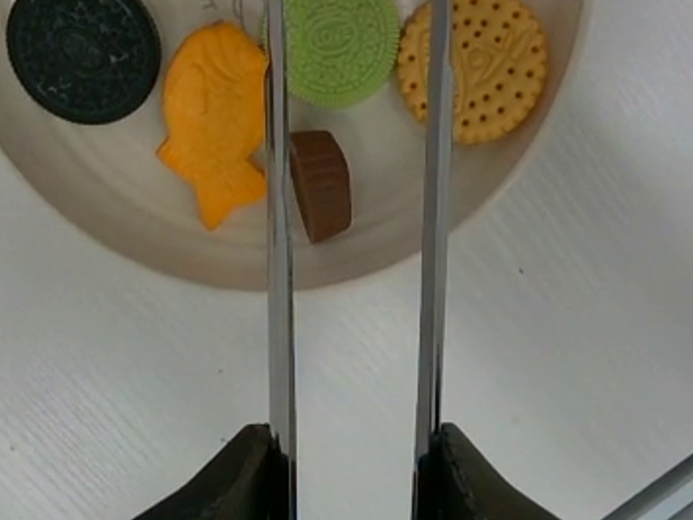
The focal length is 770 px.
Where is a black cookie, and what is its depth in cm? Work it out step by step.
Location: (84, 45)
Opposite edges: (6, 45), (159, 45)
Apparent size = 159 - 6 = 153 px
Actual size ≈ 4.6 cm
Distance from the camera = focal length * actual size / apparent size = 770 * 4.6 / 153 = 23.2 cm
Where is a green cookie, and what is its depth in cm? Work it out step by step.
Location: (340, 32)
Opposite edges: (287, 34), (399, 34)
Apparent size = 399 - 287 = 112 px
Actual size ≈ 3.5 cm
Distance from the camera = focal length * actual size / apparent size = 770 * 3.5 / 112 = 24.1 cm
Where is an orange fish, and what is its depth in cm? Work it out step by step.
Location: (211, 114)
Opposite edges: (210, 229), (214, 24)
Apparent size = sqrt((214 - 210)^2 + (229 - 24)^2) = 205 px
Actual size ≈ 6.4 cm
Distance from the camera = focal length * actual size / apparent size = 770 * 6.4 / 205 = 24.0 cm
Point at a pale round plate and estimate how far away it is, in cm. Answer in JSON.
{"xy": [102, 188], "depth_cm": 25.3}
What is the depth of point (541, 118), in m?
0.239
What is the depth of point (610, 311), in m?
0.285
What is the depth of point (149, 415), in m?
0.286
